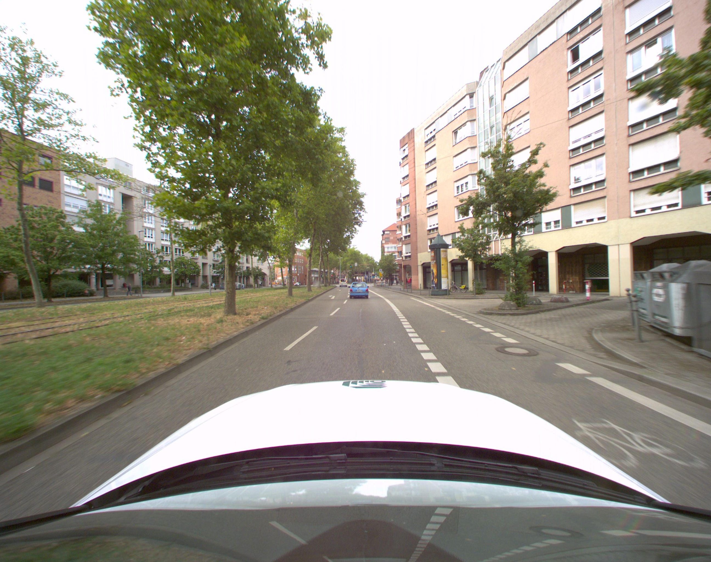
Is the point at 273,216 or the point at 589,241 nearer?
the point at 273,216

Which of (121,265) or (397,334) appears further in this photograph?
(121,265)

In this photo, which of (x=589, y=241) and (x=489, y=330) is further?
(x=589, y=241)

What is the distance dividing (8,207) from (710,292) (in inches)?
2246

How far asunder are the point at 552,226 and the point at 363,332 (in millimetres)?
19587

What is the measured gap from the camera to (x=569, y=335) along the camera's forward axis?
22.4 feet

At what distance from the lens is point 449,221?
29300mm

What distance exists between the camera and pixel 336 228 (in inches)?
1350

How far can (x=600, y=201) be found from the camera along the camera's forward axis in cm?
1721

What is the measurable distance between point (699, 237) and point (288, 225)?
25.8 meters

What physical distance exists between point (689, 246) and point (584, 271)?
207 inches

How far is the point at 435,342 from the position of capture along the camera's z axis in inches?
255

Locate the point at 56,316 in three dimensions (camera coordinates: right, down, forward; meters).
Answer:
(-13.94, 1.69, 12.20)

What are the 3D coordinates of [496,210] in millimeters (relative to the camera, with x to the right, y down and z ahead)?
(6317, -3158, 12333)

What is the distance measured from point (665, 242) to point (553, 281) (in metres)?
5.99

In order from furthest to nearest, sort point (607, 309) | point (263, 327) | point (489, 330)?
point (607, 309) → point (263, 327) → point (489, 330)

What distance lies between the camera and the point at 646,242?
1659cm

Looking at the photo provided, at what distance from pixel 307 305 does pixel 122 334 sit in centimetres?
1027

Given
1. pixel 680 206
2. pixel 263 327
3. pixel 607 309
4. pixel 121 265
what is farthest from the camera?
pixel 121 265

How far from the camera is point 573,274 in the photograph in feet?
68.0

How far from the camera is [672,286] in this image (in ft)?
16.3

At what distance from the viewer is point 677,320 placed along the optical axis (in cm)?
492

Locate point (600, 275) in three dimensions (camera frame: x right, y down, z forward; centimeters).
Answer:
(1995, -31, 2216)
